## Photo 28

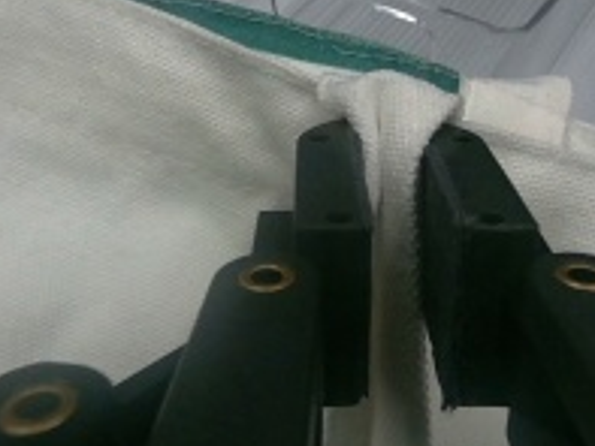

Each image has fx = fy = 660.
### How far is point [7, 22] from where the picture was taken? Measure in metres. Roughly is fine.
0.13 m.

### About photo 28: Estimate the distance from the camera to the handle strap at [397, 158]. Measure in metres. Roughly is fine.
0.10 m.

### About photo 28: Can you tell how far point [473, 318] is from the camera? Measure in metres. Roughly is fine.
0.08 m.

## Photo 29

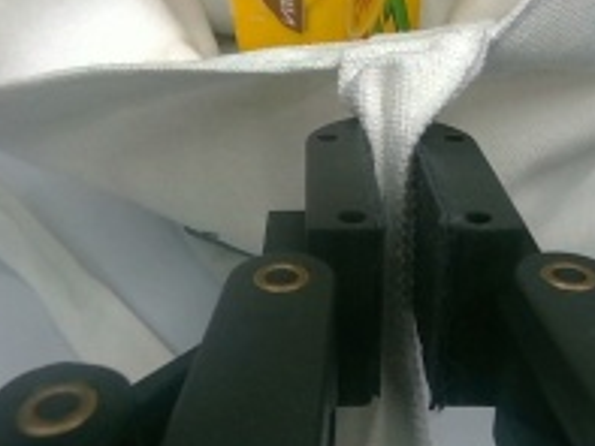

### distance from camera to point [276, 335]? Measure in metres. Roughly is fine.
0.07 m.

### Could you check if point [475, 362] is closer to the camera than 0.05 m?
No.

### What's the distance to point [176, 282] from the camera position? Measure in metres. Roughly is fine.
0.25 m.

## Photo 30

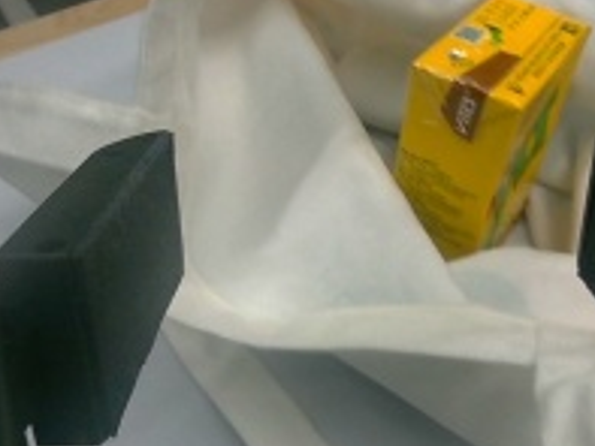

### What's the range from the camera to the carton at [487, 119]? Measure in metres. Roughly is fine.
0.21 m.

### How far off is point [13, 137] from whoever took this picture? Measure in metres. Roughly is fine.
0.23 m.

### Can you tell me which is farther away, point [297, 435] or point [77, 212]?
Point [297, 435].

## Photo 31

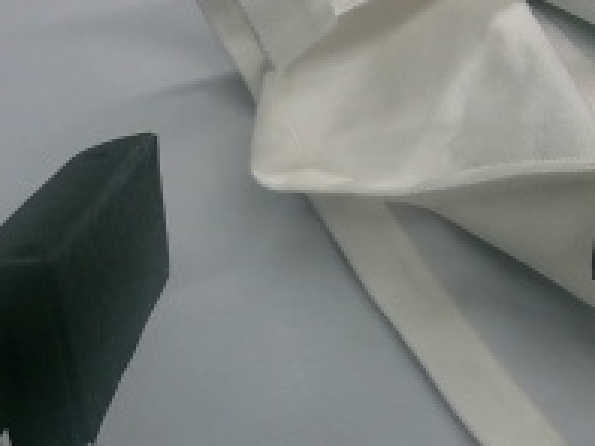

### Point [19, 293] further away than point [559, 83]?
No.

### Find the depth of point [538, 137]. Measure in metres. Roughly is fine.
0.21 m.

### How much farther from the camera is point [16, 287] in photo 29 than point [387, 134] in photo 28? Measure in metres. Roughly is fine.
0.16 m.

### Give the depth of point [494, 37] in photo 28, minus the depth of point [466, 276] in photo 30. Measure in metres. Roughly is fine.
0.12 m.

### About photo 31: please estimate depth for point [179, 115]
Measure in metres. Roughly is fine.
0.25 m.

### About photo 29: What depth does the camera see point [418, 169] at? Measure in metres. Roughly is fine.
0.10 m.

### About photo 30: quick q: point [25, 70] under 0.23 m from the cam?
No.

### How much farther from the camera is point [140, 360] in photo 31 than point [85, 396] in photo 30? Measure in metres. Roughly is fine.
0.12 m.

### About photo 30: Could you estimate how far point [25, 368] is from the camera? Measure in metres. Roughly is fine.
0.08 m.

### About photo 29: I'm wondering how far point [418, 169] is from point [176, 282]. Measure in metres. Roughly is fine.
0.17 m.

